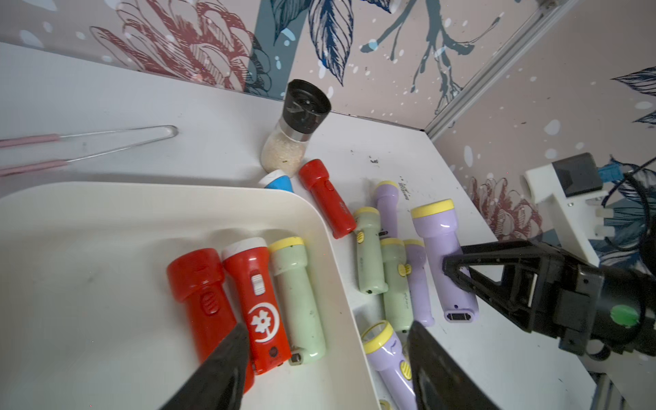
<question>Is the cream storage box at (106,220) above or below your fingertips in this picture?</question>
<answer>above</answer>
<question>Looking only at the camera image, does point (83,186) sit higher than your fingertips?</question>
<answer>yes</answer>
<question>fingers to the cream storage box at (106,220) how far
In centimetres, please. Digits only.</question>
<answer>22.1</answer>
